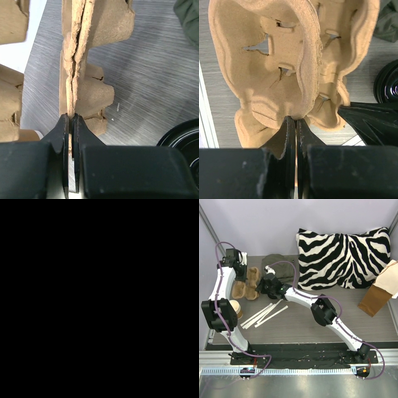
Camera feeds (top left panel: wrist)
Between the black lid at (193, 144) and the carrier at (82, 62), the end effector is closest to the carrier.
